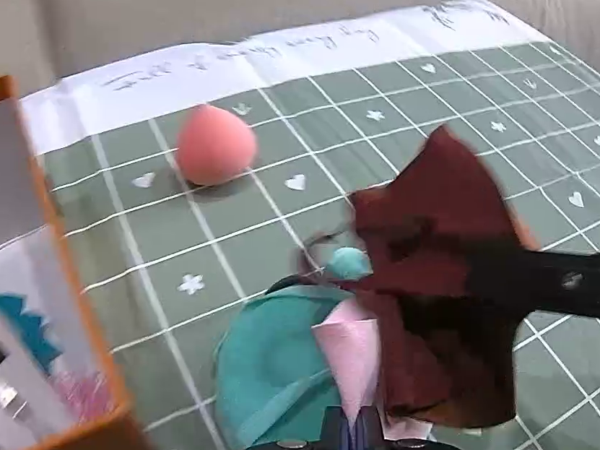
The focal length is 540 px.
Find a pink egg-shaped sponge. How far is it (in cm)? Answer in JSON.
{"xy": [216, 145], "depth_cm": 31.6}
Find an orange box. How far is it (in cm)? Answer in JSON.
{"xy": [68, 271], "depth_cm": 16.1}
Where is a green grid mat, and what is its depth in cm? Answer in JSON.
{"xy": [573, 156], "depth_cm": 42.7}
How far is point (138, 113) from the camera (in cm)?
39.4
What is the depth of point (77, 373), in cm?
25.1
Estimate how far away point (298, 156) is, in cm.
38.0
